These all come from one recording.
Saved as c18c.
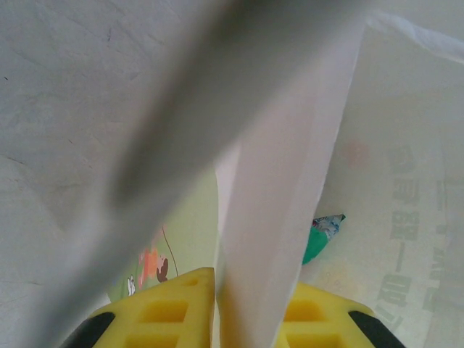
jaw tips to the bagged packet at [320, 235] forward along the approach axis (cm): 12.3
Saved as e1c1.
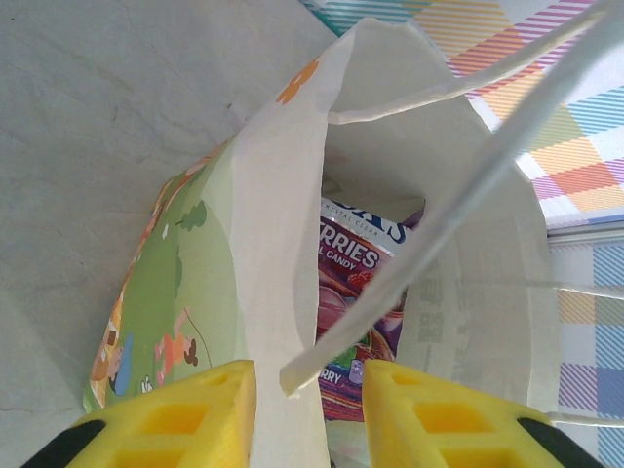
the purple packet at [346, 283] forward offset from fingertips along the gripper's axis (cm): 13.2
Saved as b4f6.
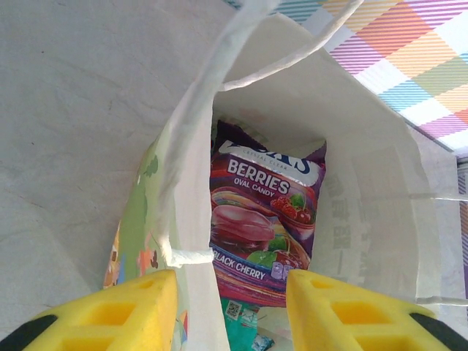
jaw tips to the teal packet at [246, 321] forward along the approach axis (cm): 8.0
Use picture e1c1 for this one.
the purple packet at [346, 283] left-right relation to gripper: right
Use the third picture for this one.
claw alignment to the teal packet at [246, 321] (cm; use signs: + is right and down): [1.2, 12.3]
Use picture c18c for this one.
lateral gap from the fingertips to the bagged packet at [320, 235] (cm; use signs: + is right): 7.7
